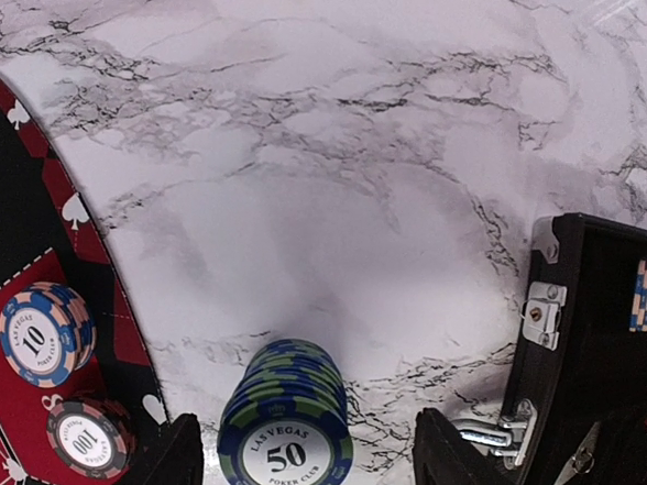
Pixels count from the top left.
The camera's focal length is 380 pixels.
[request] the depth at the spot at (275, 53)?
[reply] 15 cm.
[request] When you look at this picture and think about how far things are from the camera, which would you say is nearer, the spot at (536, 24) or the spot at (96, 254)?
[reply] The spot at (96, 254) is in front.
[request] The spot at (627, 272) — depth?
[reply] Roughly 14 cm from the viewpoint.
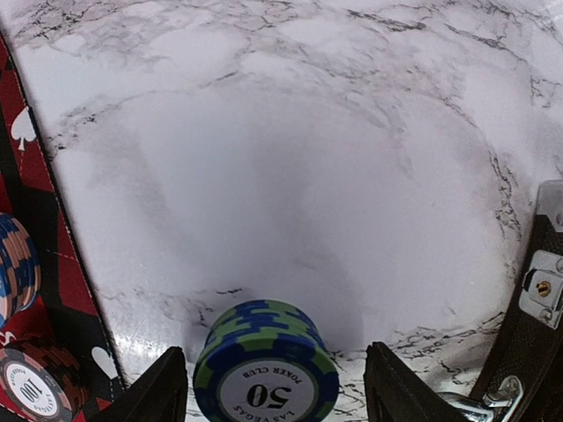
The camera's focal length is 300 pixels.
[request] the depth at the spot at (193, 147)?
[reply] 9 cm.
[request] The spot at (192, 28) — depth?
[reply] Roughly 8 cm from the viewpoint.
